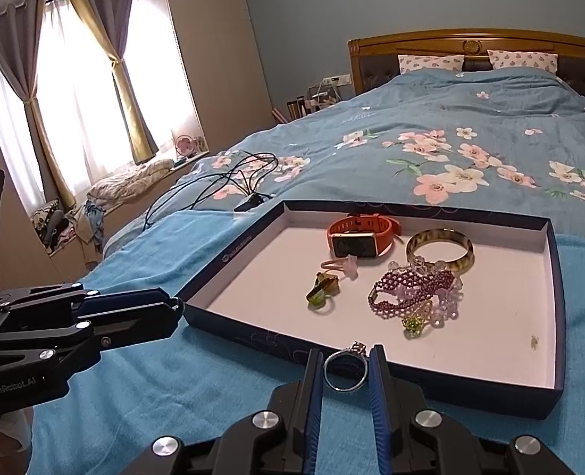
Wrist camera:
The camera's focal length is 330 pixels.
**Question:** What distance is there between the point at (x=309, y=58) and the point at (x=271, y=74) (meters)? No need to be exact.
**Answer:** That's roughly 0.4 m.

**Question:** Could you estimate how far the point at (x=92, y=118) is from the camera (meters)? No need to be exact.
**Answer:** Somewhere near 2.1 m.

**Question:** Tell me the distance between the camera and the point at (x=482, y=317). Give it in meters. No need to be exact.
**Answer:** I'd say 0.2 m.

